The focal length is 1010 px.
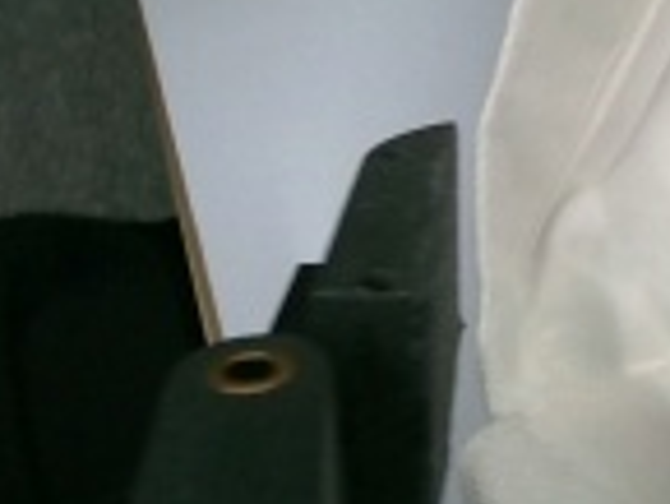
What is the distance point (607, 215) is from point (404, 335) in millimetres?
110

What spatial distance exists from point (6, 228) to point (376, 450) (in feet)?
1.016

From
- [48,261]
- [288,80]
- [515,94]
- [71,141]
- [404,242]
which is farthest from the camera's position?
[71,141]

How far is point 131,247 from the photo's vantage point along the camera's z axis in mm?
346

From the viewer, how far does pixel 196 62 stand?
0.746 ft

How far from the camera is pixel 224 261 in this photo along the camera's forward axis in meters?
0.201

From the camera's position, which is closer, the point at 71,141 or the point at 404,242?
the point at 404,242

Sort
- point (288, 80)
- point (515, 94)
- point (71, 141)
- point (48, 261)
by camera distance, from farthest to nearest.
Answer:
point (71, 141) → point (48, 261) → point (288, 80) → point (515, 94)

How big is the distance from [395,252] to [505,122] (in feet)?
0.321

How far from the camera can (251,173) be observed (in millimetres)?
210

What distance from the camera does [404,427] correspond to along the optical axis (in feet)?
0.260

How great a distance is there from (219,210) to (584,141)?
74 millimetres

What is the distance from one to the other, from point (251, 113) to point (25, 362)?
130mm

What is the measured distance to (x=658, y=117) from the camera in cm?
17.8

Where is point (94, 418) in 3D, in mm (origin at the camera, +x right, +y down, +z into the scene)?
(-64, 45, 298)

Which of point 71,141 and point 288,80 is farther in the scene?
point 71,141

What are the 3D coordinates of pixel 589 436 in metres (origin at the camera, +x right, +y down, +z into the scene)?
(0.039, 0.029, 0.154)

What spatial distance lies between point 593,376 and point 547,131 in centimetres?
4.4

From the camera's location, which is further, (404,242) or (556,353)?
(556,353)

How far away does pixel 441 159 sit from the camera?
9.9 centimetres

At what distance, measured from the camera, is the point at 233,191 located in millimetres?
208

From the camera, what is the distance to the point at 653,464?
0.478ft

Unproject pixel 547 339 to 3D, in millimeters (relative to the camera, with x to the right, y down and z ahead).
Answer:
(36, 15, 170)
